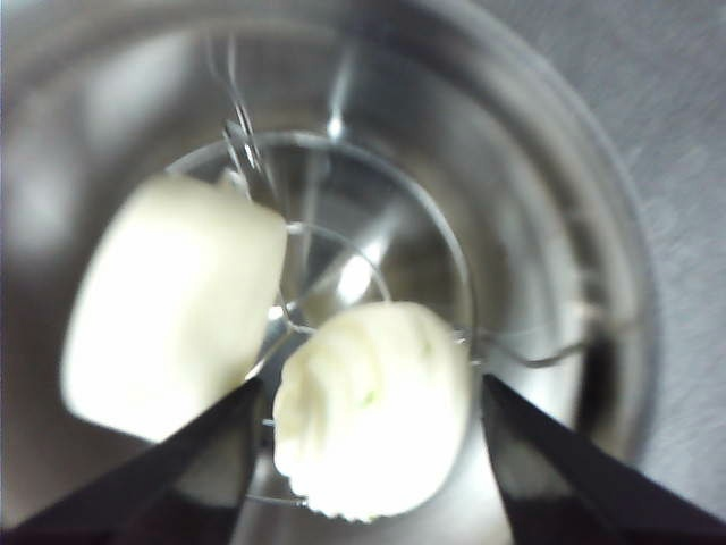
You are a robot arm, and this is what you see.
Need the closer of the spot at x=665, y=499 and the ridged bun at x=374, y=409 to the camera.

The spot at x=665, y=499.

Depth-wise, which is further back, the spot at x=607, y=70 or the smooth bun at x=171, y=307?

The spot at x=607, y=70.

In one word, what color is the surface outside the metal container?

Gray

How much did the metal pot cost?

Can't tell from the photo

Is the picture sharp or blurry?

Somewhat blurry

